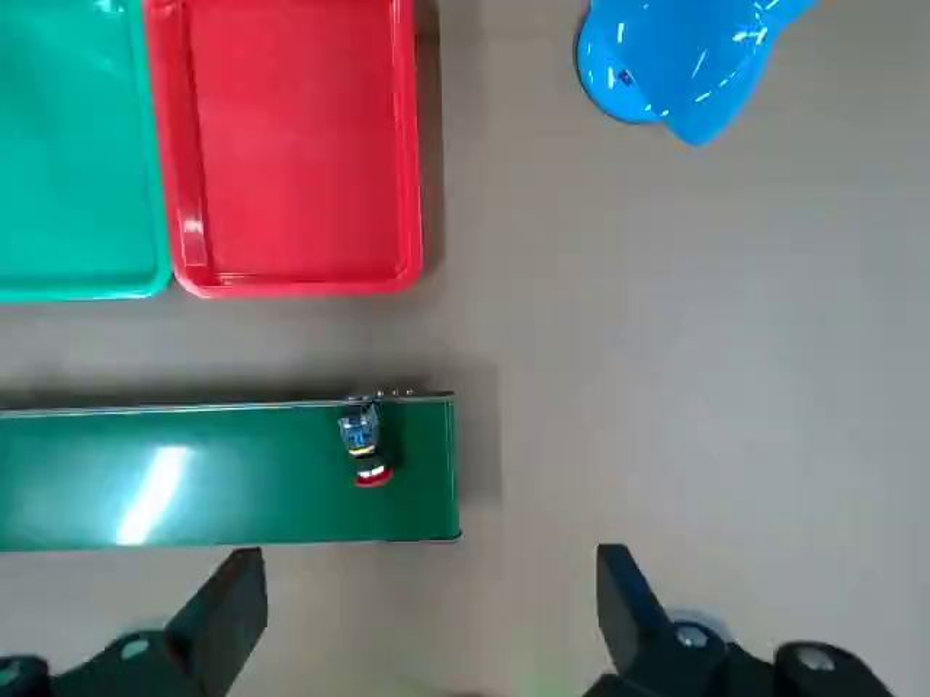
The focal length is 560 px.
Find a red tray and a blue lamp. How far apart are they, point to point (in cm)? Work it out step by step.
Red tray: pixel (285, 98), depth ≈ 58.3 cm
Blue lamp: pixel (679, 64), depth ≈ 29.4 cm
Offset across the image ≈ 32.1 cm
Depth offset = 58.3 - 29.4 = 28.9 cm
Total distance = √(offset across the image² + depth offset²) = √(32.1² + 28.9²) = 43.2 cm
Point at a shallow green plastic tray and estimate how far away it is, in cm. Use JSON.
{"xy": [82, 206], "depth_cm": 60.5}
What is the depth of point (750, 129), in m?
0.585
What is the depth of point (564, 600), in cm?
68.0
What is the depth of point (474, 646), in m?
0.692
